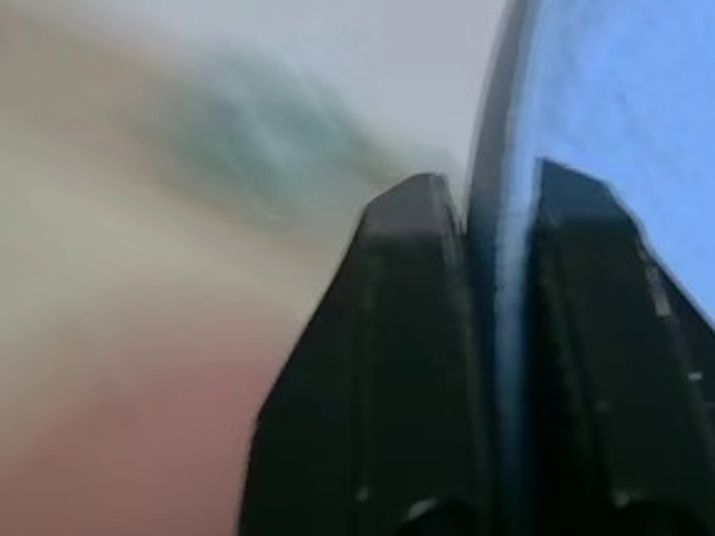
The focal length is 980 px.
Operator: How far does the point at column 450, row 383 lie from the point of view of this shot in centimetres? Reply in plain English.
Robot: The distance from the camera to the point at column 450, row 383 is 6.7 cm.
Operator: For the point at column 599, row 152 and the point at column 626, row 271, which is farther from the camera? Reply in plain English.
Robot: Comparing the point at column 599, row 152 with the point at column 626, row 271, the object at greater depth is the point at column 599, row 152.
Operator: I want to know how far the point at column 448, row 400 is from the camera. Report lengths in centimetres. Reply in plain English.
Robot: The camera is separated from the point at column 448, row 400 by 6.6 cm.
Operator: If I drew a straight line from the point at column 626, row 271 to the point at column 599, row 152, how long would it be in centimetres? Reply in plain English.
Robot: The straight-line distance between the point at column 626, row 271 and the point at column 599, row 152 is 5.1 cm.
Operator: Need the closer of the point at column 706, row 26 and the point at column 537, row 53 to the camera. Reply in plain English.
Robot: In the comparison between the point at column 706, row 26 and the point at column 537, row 53, the closer to the camera is the point at column 537, row 53.
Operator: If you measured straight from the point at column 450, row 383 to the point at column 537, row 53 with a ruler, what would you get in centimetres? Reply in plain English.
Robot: The direct distance between the point at column 450, row 383 and the point at column 537, row 53 works out to 3.0 cm.
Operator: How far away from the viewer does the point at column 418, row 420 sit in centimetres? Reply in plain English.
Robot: The point at column 418, row 420 sits 6.6 cm from the camera.
